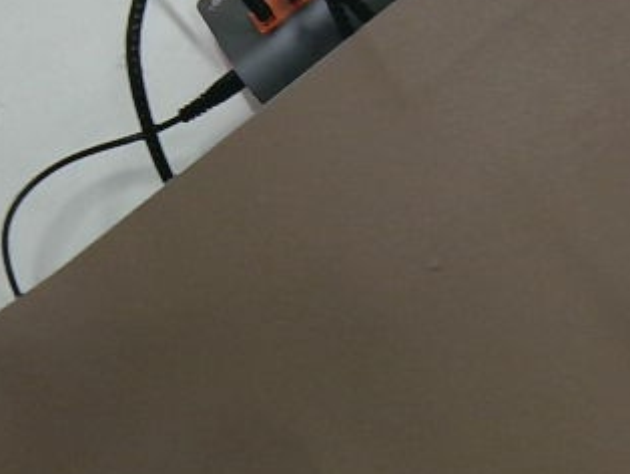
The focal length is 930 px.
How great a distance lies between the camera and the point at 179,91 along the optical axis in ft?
1.446

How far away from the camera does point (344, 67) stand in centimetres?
30.3

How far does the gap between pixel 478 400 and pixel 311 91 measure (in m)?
0.113

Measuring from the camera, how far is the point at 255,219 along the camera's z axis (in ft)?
0.985

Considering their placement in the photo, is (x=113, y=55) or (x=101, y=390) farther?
(x=113, y=55)

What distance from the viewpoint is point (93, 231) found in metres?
0.442

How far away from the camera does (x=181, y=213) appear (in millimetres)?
309

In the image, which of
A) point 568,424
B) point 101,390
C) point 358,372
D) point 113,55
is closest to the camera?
point 568,424

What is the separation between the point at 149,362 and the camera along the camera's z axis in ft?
0.988

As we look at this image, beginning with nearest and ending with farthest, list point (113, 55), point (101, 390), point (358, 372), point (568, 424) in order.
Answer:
point (568, 424), point (358, 372), point (101, 390), point (113, 55)

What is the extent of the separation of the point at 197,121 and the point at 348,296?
0.179m

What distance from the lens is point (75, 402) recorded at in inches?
12.04

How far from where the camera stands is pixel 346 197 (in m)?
0.293

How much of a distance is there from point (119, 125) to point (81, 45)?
0.049m

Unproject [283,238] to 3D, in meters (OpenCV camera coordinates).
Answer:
(-0.010, 0.000, 0.296)

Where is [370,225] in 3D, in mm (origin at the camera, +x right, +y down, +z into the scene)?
(17, -3, 288)

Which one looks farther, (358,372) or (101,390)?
(101,390)

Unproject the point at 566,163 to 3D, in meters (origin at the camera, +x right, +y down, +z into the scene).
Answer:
(0.075, -0.022, 0.273)

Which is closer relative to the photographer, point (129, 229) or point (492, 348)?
point (492, 348)

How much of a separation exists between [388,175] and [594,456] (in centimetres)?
10.5

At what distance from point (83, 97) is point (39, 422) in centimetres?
19.7

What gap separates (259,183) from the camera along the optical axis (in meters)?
0.303

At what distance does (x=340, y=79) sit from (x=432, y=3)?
0.038m
